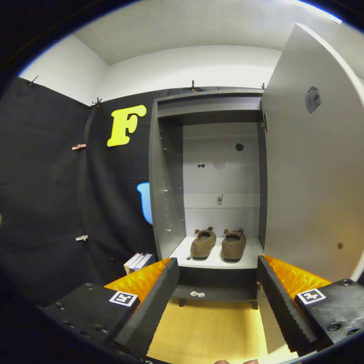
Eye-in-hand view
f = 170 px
Range to the point at (120,254)?
(A) 53.3 cm
(B) 94.1 cm
B

The point at (177,192) or the shoe cabinet at (166,182), farther from camera?
(A) the shoe cabinet at (166,182)
(B) the point at (177,192)
B

Quick check: how far is the point at (112,117) from the point at (248,274)?
(A) 21.4 cm
(B) 73.1 cm
(C) 135.1 cm
(D) 39.5 cm
C

Which one's further back, the point at (261,70) or the point at (248,274)?
(A) the point at (261,70)
(B) the point at (248,274)
A

What's the depth to the point at (147,283)?
(A) 18.1 cm
(B) 9.9 cm
(C) 33.0 cm
(D) 60.2 cm
B

What's the range from the camera to the point at (112,117)?
(A) 214.5 cm
(B) 103.7 cm
(C) 149.1 cm
B

